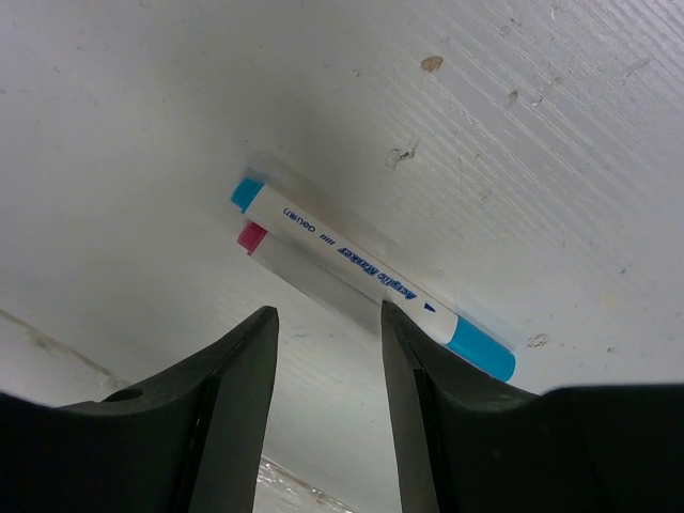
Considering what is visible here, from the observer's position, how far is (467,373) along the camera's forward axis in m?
0.085

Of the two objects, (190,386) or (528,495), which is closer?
(528,495)

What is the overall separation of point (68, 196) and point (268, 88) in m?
0.092

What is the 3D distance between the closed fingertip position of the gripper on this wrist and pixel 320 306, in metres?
0.019

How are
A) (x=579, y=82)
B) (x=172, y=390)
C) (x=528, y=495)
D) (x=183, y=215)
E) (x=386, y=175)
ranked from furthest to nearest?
(x=183, y=215)
(x=386, y=175)
(x=579, y=82)
(x=172, y=390)
(x=528, y=495)

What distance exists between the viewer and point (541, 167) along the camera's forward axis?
0.125 meters

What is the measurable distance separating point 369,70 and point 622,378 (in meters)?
0.150

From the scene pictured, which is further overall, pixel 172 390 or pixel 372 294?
pixel 372 294

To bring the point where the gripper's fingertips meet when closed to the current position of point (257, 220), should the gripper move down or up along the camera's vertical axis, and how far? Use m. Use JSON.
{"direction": "up", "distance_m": 0.032}

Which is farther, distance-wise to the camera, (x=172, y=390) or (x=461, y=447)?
(x=172, y=390)

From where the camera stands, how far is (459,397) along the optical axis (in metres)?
0.068

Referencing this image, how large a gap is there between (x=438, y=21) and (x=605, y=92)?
4.8 cm

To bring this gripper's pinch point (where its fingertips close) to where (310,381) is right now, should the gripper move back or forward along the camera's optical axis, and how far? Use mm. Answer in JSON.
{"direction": "forward", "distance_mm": 43}

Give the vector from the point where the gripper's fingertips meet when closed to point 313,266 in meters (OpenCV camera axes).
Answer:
(-0.006, -0.017, 0.005)

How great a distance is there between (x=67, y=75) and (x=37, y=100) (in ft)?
0.054

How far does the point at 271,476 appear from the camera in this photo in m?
0.240

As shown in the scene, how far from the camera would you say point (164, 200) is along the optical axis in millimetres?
152

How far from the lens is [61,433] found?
39 mm

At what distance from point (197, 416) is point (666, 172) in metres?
0.137

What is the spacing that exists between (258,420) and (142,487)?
2.14 inches

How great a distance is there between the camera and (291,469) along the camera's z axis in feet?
0.771

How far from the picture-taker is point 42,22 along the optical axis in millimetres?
125

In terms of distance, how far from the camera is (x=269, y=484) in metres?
0.244

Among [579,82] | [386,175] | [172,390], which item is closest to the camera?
[172,390]

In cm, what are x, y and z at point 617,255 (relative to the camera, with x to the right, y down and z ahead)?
(8.9, -0.1, 13.6)

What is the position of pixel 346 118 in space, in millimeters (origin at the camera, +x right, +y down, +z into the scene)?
(1, -42, 126)

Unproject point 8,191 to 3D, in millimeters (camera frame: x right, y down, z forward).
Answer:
(-130, -26, 161)
